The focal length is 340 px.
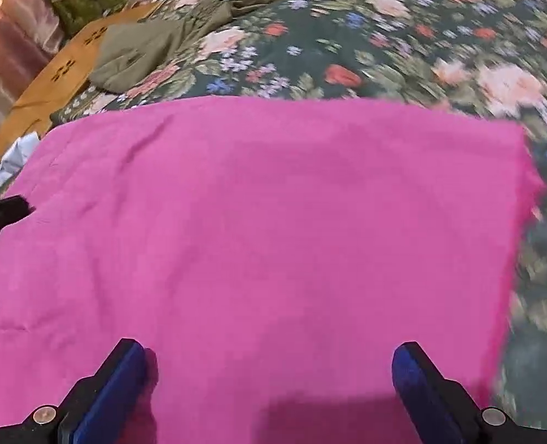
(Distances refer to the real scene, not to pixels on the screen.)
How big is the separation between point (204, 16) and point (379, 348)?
517mm

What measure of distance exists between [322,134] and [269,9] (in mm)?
216

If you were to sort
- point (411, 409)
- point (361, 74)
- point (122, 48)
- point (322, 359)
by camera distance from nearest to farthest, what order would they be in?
point (411, 409)
point (322, 359)
point (361, 74)
point (122, 48)

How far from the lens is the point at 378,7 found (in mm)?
283

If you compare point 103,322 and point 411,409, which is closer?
point 411,409

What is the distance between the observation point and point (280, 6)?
0.952ft

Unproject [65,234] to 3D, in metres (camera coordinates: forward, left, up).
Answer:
(0.148, 0.105, -0.004)

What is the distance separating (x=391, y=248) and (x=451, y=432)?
3.02 inches

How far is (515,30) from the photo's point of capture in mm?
238

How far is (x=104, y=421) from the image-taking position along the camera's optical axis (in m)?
0.07

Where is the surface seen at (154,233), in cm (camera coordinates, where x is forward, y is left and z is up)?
(14.0, 5.1, -0.4)

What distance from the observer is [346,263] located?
12.6cm

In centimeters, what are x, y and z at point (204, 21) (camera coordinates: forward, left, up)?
(44.4, 10.2, 30.8)

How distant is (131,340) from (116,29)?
58.3 centimetres

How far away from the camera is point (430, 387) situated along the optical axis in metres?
0.08

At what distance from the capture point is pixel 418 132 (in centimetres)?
15.6

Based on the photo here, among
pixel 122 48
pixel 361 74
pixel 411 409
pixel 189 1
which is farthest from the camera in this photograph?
pixel 189 1

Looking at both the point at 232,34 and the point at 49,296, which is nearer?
the point at 49,296

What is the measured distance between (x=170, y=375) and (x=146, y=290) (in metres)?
0.04

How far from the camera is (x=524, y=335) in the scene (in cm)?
11.2

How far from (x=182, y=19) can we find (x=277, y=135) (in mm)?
440

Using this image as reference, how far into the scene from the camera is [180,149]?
0.580 feet

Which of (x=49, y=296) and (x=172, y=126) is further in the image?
(x=172, y=126)
